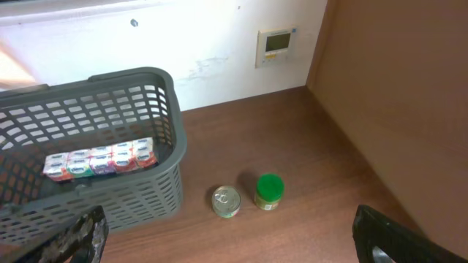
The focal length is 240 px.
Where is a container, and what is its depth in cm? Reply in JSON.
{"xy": [270, 185], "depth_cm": 57.7}
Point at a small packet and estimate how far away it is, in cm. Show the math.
Pixel: (101, 165)
Endpoints: (90, 166), (112, 163)
Size in pixels = √((112 − 90)² + (166 − 163)²) = 22 px
Real size ≈ 5.3 cm
Depth = focal length × real size / size in pixels = 240 × 5.3 / 22 = 57.8 cm
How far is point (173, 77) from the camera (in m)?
0.742
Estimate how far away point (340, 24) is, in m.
0.700
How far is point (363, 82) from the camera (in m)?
0.667
